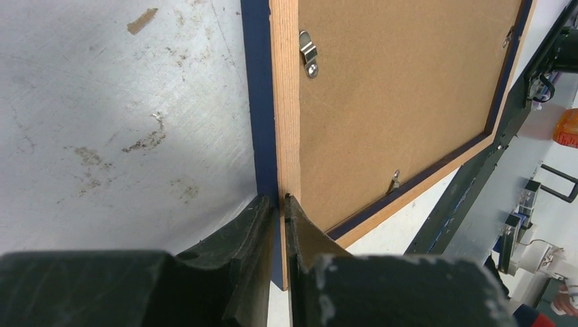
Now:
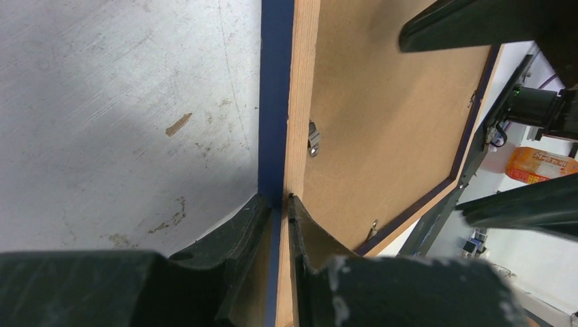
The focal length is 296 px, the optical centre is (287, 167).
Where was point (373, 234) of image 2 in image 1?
[395, 186]
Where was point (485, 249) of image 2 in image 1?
[532, 225]
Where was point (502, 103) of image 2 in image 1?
[546, 50]
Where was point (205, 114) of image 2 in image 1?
[174, 12]
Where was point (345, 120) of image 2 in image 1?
[349, 40]
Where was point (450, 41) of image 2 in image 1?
out of view
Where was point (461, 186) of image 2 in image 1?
[500, 147]
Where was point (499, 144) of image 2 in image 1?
[545, 100]
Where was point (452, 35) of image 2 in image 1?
out of view
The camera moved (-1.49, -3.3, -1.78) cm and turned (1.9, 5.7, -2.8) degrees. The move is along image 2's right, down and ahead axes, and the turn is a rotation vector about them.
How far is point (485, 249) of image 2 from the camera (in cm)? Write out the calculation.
Same point in image 1: (532, 225)
Lens distortion: small
With the camera's turn undone = (532, 225) rotated by (-1.9, -5.7, 2.8) degrees = (485, 241)
Disparity in y = 241 - 249 = -8 px, too small to triangulate
Depth: about 102.5 cm
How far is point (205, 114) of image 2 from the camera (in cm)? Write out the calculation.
Same point in image 1: (174, 12)
Lens distortion: small
With the camera's turn undone = (174, 12) rotated by (-1.9, -5.7, 2.8) degrees = (149, 12)
Disparity in y = 12 - 114 = -102 px
Pixels from centre = 12 - 167 = -155 px
Depth = (focal length * move down - pixels from centre * move ahead) / disparity = (296 * (-3.3) - (-155) * (-1.78)) / (-102) = (-976.8 - 275.9) / (-102) = -1252.7 / (-102) = 12.3 cm
